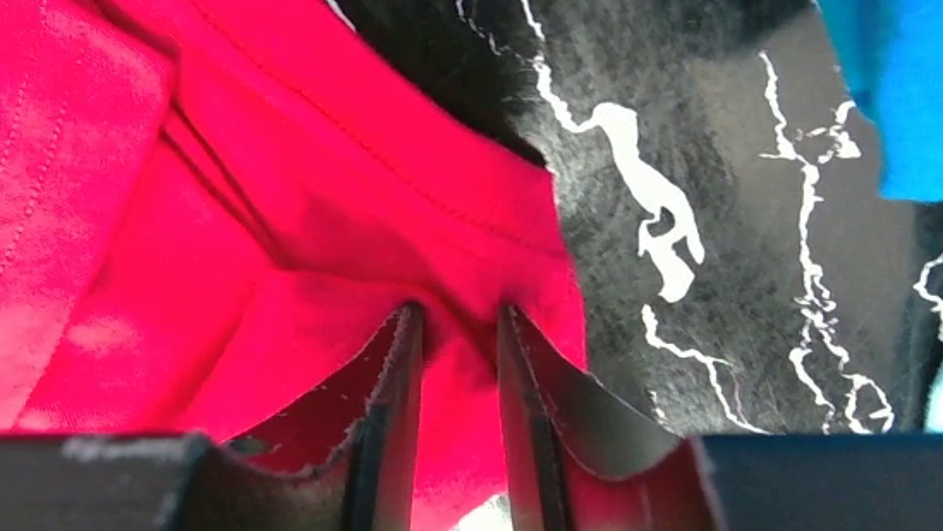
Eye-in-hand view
**Relative to my gripper, is the red cloth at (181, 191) on the left or the right? Answer in JSON.**
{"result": "left"}

**Is the red cloth beyond where the jaws end up after a 20 millimetres advance along their pointing direction? Answer in JSON.**
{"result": false}

